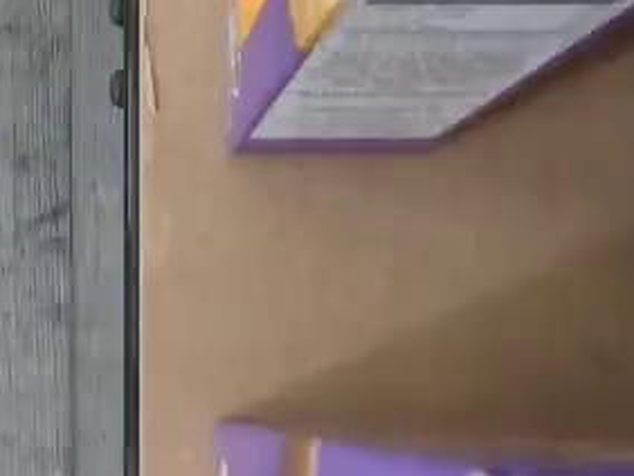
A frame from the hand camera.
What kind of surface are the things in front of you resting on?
A flat brown board
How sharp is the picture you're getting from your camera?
Somewhat blurry
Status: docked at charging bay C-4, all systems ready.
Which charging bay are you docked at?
I'm docked at charging bay C-4.
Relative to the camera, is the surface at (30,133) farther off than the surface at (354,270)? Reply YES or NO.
YES.
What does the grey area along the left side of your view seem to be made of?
It seems to be made of wood or a wood-look material.
